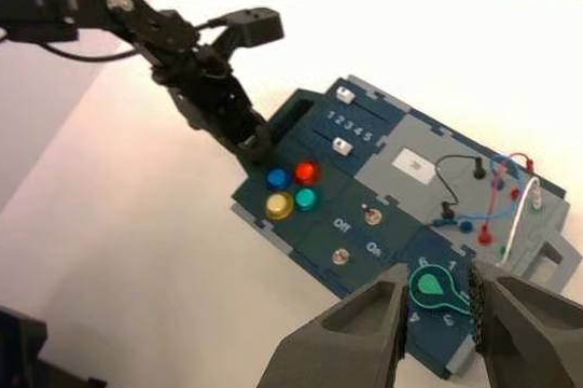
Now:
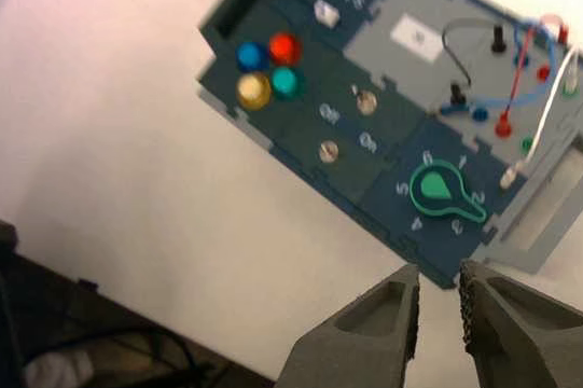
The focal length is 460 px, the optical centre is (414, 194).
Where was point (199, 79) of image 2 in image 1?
[234, 196]
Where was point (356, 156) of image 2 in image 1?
[364, 260]
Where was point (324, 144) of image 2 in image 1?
[338, 251]
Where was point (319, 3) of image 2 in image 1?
[336, 138]
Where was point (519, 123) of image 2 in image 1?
[497, 233]
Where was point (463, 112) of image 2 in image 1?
[452, 225]
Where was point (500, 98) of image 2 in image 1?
[481, 214]
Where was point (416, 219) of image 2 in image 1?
[414, 313]
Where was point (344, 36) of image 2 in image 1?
[355, 163]
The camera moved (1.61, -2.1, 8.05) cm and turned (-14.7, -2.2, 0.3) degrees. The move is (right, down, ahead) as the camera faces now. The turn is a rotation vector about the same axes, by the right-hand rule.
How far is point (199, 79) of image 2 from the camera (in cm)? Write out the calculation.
Same point in image 1: (234, 196)
Lens distortion: small
Without the rotation = (234, 196) rotated by (14.7, 2.2, -0.3) degrees = (248, 77)
Shift in x = 248 - 199 = 49 px
Pixels from centre = 248 - 414 = -166 px
Depth = (focal length × move right - pixels from centre × move ahead) / shift = (460 × 1.61 - (-166) × 8.05) / 49 = (740.6 - (-1336.3)) / 49 = 2076.9 / 49 = 42.4 cm
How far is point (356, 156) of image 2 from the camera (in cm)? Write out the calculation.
Same point in image 1: (364, 260)
Lens distortion: small
Without the rotation = (364, 260) rotated by (14.7, 2.2, -0.3) degrees = (382, 141)
Shift in x = 382 - 356 = 26 px
Pixels from centre = 382 - 414 = -32 px
Depth = (focal length × move right - pixels from centre × move ahead) / shift = (460 × 1.61 - (-32) × 8.05) / 26 = (740.6 - (-257.6)) / 26 = 998.2 / 26 = 38.4 cm
